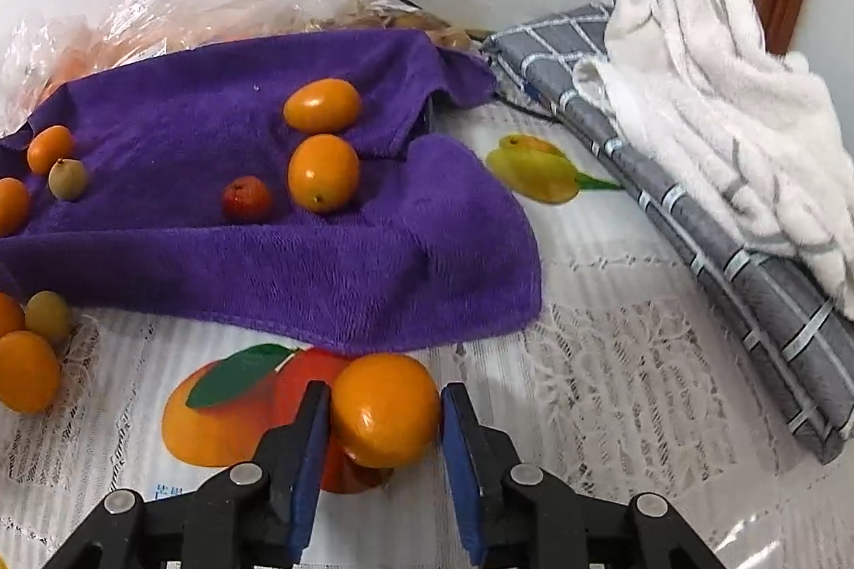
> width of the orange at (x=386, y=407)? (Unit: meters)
0.028 m
